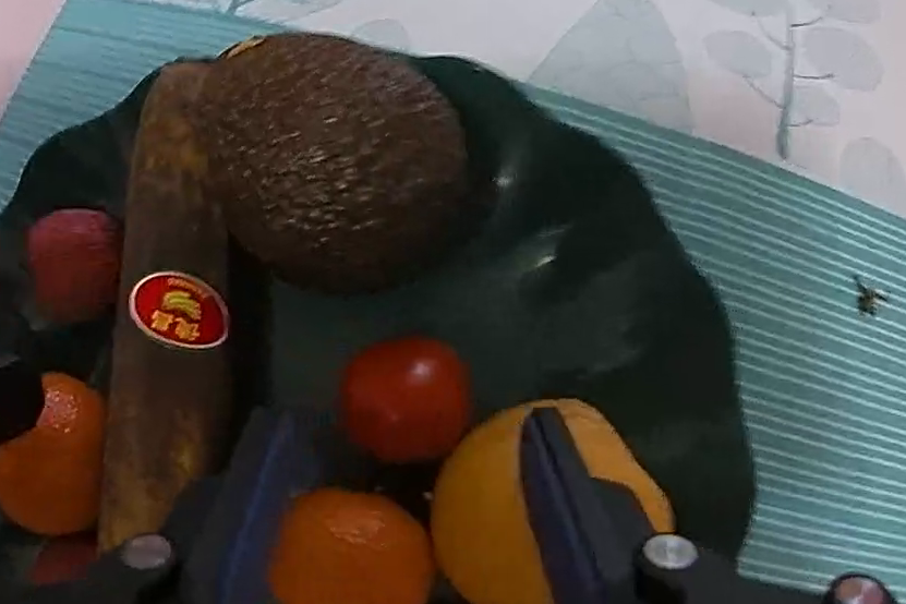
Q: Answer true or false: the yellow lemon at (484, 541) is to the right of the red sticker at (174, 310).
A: true
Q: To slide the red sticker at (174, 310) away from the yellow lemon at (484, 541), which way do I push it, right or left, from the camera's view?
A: left
